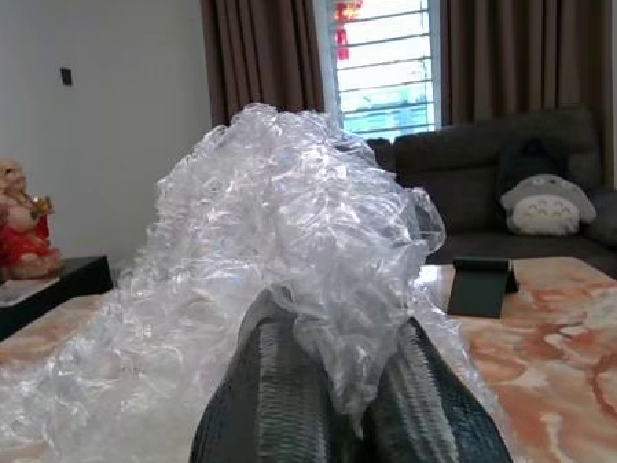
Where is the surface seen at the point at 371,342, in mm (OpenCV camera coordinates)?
(8, 14, 68)

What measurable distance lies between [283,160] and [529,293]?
723mm

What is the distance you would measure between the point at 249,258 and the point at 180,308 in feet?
0.063

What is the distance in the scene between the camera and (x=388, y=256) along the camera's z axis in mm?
80

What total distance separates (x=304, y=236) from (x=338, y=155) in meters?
0.035

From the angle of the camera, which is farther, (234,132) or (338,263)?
(234,132)

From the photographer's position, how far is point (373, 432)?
0.061 meters

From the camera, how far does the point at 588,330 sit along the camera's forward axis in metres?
0.621

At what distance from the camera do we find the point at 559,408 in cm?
47.3

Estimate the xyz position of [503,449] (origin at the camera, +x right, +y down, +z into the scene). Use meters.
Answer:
(0.021, 0.024, 0.061)

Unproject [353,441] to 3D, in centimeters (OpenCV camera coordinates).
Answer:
(0.5, 2.4, 6.3)

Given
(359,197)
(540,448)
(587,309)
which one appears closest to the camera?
(359,197)

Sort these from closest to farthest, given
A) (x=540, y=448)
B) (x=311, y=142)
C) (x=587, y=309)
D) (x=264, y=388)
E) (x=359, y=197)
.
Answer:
(x=264, y=388)
(x=359, y=197)
(x=311, y=142)
(x=540, y=448)
(x=587, y=309)

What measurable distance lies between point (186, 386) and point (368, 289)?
0.163 feet

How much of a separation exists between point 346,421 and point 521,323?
651 millimetres

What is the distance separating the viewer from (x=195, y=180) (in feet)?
0.484

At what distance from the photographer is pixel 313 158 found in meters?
0.113

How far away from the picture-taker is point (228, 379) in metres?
0.065

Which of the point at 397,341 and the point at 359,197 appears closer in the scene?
the point at 397,341

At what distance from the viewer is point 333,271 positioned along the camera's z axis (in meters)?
0.076

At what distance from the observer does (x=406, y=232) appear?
90 millimetres

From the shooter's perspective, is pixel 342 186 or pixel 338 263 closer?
pixel 338 263
